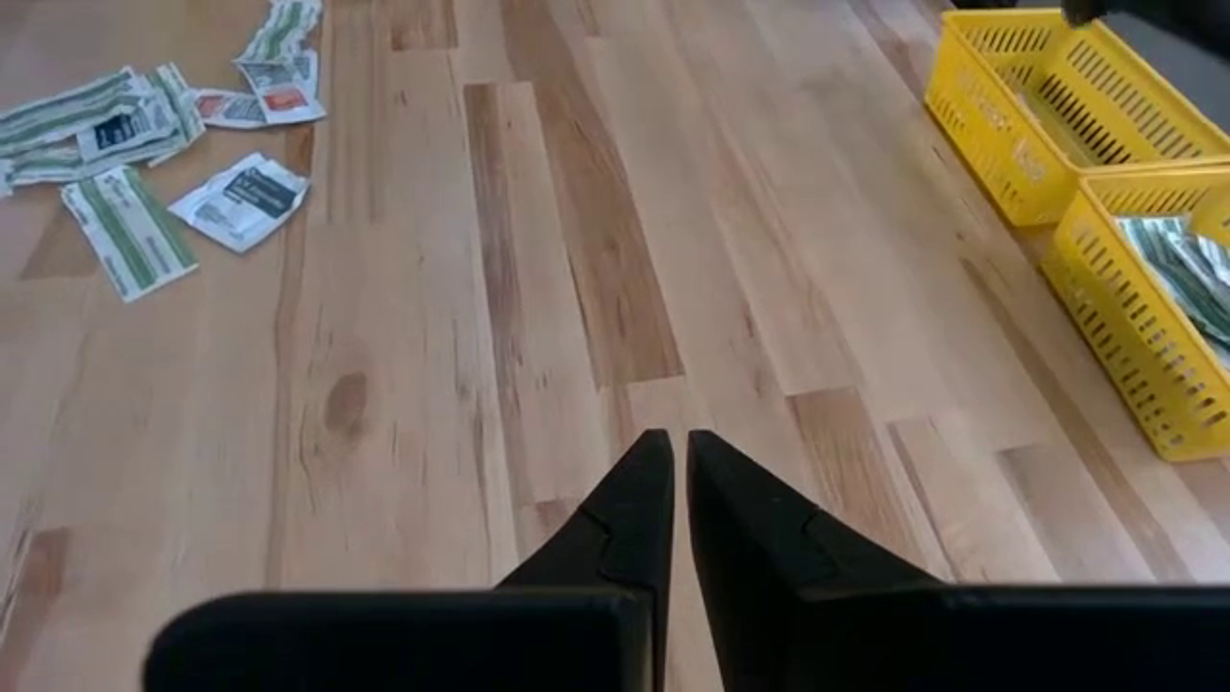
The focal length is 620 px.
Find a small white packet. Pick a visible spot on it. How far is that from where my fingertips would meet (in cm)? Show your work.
Where the fingertips would meet: at (687, 450), depth ≈ 10.9 cm
Small white packet: at (250, 198), depth ≈ 32.5 cm
Forward = object depth - fingertip depth = 32.5 - 10.9 = 21.6 cm
Right of the fingertips ≈ -20.9 cm
Down from the fingertips ≈ -9.5 cm
Distance = sqrt(forward^2 + right^2 + down^2) = sqrt(21.6^2 + (-20.9)^2 + (-9.5)^2) = 31.5 cm
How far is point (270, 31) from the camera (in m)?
0.401
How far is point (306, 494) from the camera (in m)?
0.248
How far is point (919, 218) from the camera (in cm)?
37.1
